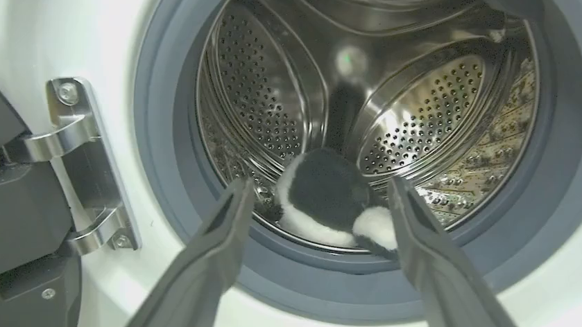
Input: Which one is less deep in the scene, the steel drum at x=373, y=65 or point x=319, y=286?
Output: point x=319, y=286
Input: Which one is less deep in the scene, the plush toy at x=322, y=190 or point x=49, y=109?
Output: point x=49, y=109
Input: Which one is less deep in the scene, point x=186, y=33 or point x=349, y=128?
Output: point x=186, y=33
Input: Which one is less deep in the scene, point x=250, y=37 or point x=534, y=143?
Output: point x=534, y=143
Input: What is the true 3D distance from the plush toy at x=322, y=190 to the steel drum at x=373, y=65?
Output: 28.3 centimeters
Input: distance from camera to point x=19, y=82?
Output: 22.9 centimeters
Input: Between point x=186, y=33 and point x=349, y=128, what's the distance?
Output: 46.7 centimeters
